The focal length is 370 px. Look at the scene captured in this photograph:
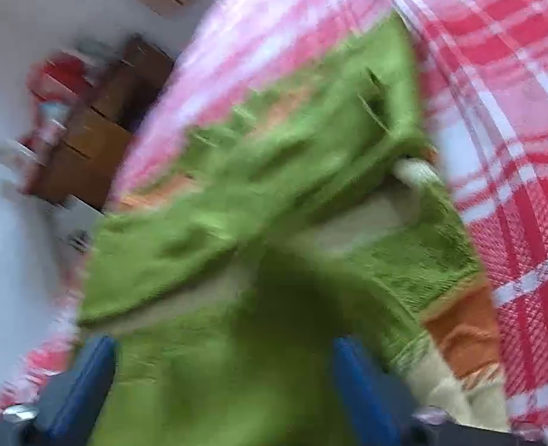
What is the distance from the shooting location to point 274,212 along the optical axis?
0.745 feet

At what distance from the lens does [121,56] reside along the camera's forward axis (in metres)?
1.952

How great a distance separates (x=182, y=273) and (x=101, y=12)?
2.508 metres

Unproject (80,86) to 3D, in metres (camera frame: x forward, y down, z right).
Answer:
(2.028, -0.909, -1.216)

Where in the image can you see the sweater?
(249, 285)

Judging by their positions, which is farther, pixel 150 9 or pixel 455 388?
pixel 150 9

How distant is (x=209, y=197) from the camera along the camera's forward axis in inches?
12.41

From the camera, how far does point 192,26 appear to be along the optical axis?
82.76 inches

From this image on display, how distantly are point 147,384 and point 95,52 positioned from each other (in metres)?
2.593

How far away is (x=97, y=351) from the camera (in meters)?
0.094

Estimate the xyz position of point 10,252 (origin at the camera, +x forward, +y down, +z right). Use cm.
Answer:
(162.2, 14.6, -142.3)

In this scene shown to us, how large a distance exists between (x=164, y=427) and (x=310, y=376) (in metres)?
0.116

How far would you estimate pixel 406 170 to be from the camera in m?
0.168

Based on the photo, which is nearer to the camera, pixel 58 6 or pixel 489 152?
pixel 489 152

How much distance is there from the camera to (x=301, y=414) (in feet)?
0.441

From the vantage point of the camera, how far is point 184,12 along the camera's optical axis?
6.655 ft

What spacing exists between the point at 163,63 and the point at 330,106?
2314mm

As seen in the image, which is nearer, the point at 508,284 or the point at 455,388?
the point at 455,388
